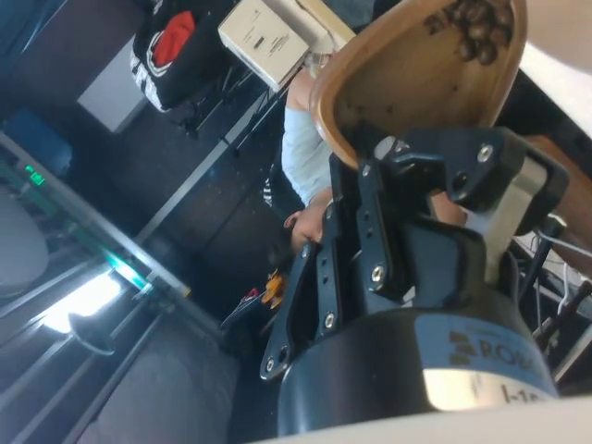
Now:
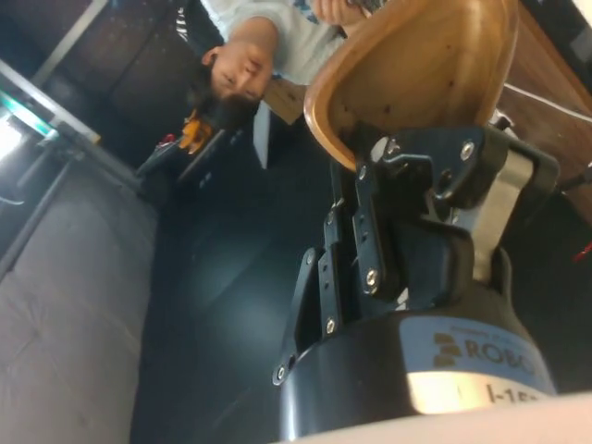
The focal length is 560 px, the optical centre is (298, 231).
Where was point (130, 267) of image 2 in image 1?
[207, 423]
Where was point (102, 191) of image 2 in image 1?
[187, 342]
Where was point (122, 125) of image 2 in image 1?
[211, 279]
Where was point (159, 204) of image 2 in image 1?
[240, 357]
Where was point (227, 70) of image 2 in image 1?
[306, 230]
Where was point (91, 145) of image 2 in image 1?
[181, 298]
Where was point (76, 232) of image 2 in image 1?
[159, 384]
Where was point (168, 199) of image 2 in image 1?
[249, 351]
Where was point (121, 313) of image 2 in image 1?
out of view
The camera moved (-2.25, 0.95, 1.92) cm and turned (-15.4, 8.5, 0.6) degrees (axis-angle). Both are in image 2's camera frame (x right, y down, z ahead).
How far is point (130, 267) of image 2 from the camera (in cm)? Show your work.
Match in image 1: (207, 423)
Lens distortion: small
Without the rotation = (207, 423) rotated by (15.4, -8.5, -0.6) degrees = (127, 270)
Shift in x = 127 - 130 = -3 px, too small to triangulate
Depth ≈ 309.0 cm
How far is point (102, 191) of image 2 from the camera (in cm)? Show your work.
Match in image 1: (187, 342)
Lens distortion: small
Without the rotation = (187, 342) rotated by (15.4, -8.5, -0.6) degrees = (100, 193)
Shift in x = 100 - 102 = -2 px, too small to triangulate
Depth ≈ 344.9 cm
